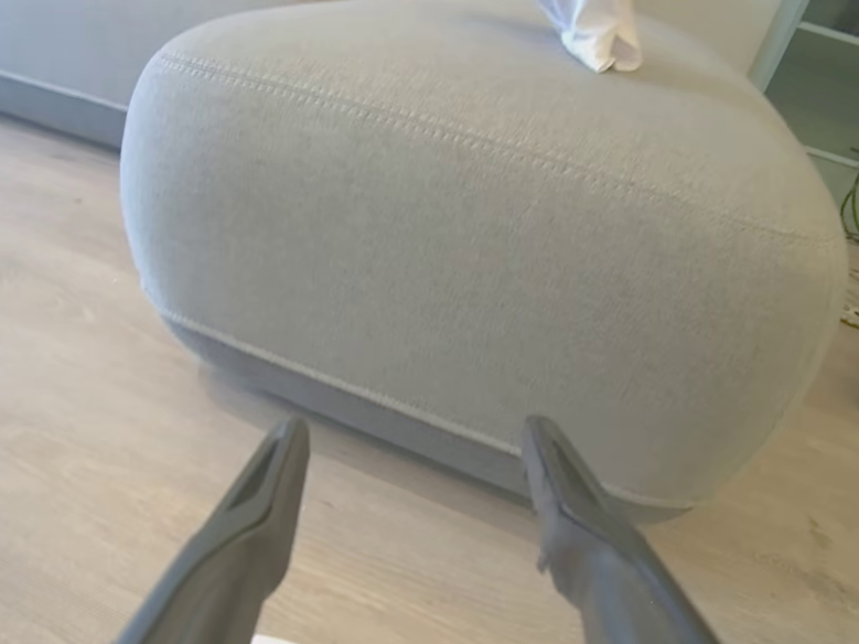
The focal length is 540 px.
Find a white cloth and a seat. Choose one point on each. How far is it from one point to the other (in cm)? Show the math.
White cloth: at (594, 31), depth ≈ 40.7 cm
Seat: at (478, 239), depth ≈ 37.4 cm
Gap across the image ≈ 19.3 cm
Depth gap = 40.7 − 37.4 = 3.3 cm
Distance = √(gap across the image² + depth gap²) = √(19.3² + 3.3²) = 19.6 cm
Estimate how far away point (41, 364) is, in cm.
60.1
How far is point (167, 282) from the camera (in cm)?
48.8
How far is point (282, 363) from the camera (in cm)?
49.6
